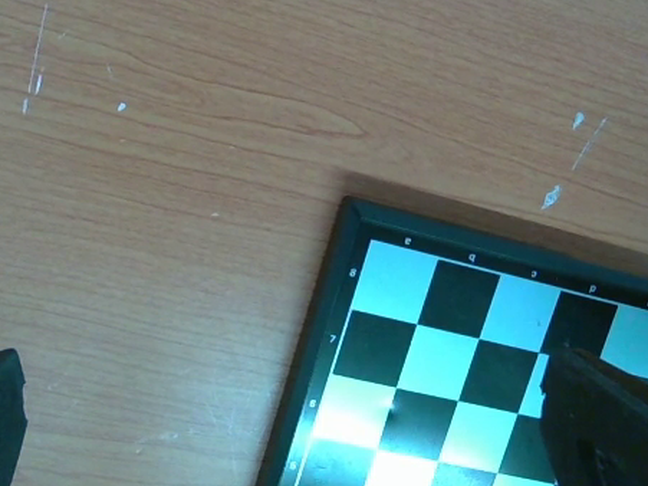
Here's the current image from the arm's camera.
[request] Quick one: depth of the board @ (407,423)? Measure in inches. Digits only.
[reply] 10.2
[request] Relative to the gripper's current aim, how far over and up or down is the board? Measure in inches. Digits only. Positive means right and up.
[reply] +2.3, -5.5
